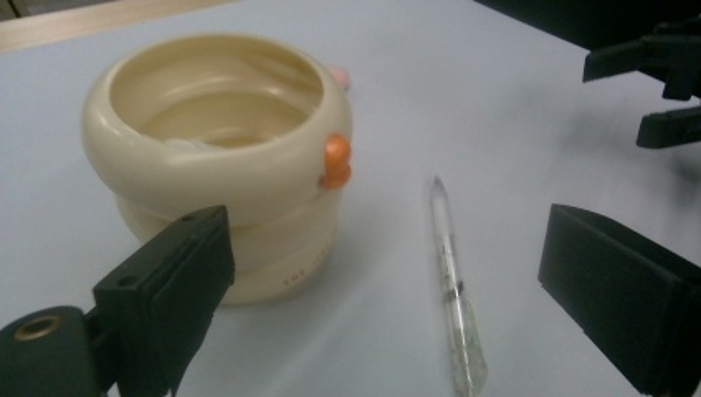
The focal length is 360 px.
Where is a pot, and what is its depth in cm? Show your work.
Pixel: (224, 156)
Endpoints: (95, 168), (349, 168)
Apparent size = 349 - 95 = 254 px
Real size ~ 8.8 cm
Distance from the camera = focal length * real size / apparent size = 360 * 8.8 / 254 = 12.5 cm
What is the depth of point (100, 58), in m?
0.298
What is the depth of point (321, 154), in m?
0.130
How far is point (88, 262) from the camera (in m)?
0.186
